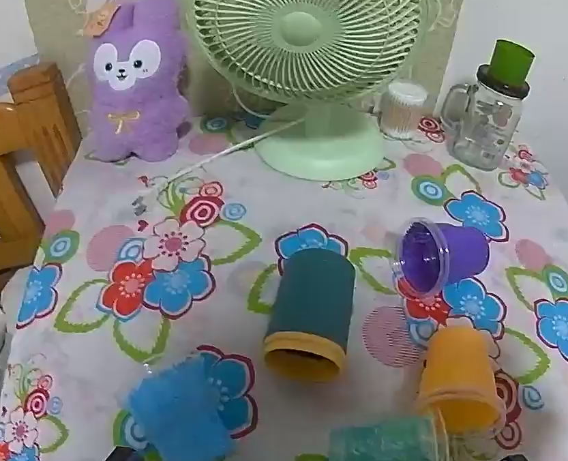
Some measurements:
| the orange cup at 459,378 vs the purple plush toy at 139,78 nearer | orange cup |
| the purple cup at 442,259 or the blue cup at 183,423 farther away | purple cup |
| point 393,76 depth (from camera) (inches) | 15.6 |
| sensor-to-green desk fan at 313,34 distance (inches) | 13.4 |
